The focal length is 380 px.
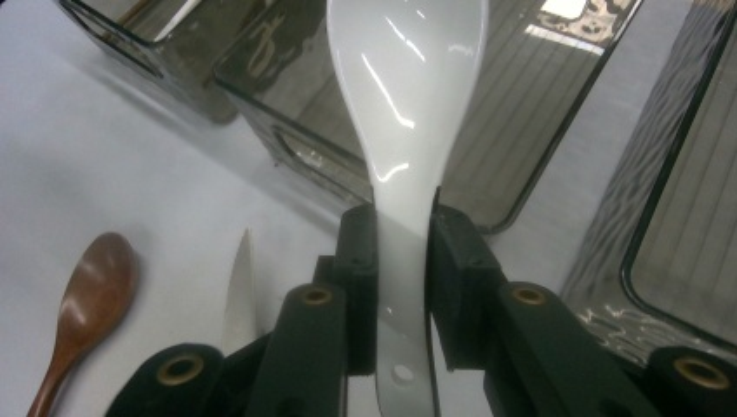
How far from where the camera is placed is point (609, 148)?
22.1cm

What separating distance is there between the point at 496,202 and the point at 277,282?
0.437ft

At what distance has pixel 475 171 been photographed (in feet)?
0.733

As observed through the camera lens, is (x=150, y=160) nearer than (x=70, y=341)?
No

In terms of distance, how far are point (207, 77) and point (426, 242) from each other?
0.199m

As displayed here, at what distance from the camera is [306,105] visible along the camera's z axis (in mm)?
255

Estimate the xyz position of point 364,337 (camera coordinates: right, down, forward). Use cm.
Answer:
(-0.1, 2.5, 7.2)

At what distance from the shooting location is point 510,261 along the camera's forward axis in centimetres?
20.5

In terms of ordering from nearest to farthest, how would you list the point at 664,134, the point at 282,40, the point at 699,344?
the point at 699,344 → the point at 664,134 → the point at 282,40

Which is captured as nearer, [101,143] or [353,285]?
[353,285]

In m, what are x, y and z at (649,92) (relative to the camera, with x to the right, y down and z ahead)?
(0.173, -0.071, 0.230)

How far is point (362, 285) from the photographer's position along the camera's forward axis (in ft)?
0.231

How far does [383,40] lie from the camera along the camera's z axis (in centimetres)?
9.3

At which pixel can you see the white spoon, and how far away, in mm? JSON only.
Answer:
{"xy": [409, 89], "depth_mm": 91}

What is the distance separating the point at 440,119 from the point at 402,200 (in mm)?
22

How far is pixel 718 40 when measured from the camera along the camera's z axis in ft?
0.504

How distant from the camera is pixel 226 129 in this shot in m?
0.261

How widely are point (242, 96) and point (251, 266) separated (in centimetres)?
8.7
